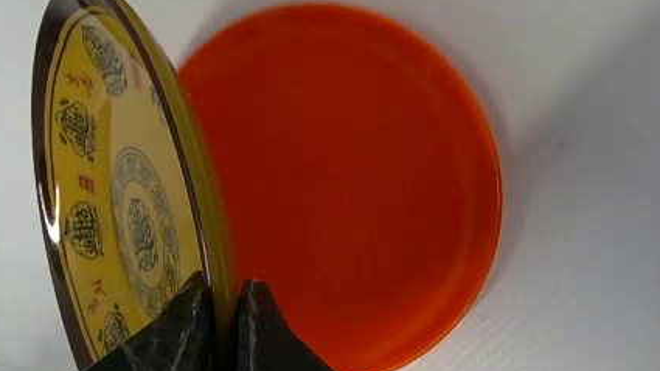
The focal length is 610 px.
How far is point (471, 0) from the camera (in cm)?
21.9
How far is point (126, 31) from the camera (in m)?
0.153
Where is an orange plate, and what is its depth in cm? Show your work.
Location: (362, 187)
Edges: (307, 1), (411, 362)
Apparent size = sqrt((411 - 307)^2 + (362 - 1)^2) = 376 px
Real size: about 14.3 cm
Depth = focal length * real size / apparent size = 610 * 14.3 / 376 = 23.2 cm
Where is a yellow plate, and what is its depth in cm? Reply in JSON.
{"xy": [121, 194], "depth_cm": 20.1}
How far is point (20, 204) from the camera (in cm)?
33.0
